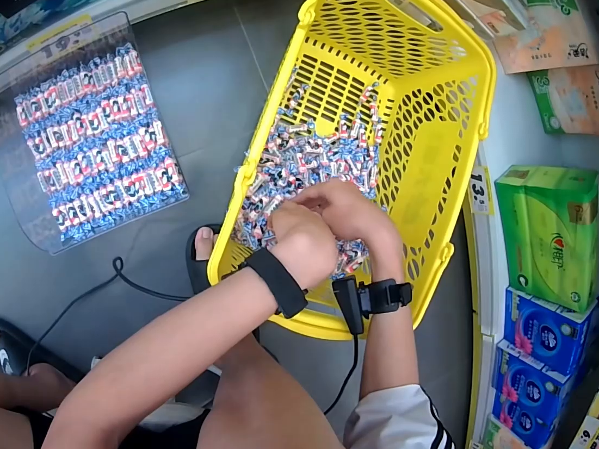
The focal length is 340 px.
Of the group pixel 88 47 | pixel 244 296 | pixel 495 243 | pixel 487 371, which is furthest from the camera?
pixel 487 371

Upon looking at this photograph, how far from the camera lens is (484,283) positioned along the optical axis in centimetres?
67.1

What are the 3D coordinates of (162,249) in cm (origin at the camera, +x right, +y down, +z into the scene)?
(-23.5, 4.2, 54.2)

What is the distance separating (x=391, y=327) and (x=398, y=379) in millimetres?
65

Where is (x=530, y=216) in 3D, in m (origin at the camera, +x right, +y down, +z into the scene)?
(0.456, -0.018, 0.539)

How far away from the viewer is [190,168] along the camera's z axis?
1.799 ft

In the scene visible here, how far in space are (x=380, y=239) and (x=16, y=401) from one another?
52.2cm

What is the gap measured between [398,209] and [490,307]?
38.2 cm

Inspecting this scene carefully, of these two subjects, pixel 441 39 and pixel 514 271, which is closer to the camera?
pixel 441 39

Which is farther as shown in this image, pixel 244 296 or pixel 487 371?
pixel 487 371

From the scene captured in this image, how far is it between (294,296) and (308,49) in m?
0.470

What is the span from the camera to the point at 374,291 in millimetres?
375

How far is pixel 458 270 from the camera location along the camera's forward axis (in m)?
0.770

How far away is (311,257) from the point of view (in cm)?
30.2

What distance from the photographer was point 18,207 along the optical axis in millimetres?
425

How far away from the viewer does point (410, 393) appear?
334 mm

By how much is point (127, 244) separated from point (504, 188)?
2.340 ft

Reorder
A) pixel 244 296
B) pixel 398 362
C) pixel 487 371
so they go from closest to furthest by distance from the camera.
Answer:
1. pixel 244 296
2. pixel 398 362
3. pixel 487 371

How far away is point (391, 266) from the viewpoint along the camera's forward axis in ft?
1.155

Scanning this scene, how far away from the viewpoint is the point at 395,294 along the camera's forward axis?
13.68 inches

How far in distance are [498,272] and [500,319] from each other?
133mm

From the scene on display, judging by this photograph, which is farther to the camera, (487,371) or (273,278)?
(487,371)

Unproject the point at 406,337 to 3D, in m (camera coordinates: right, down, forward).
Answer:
(0.128, 0.128, 0.360)
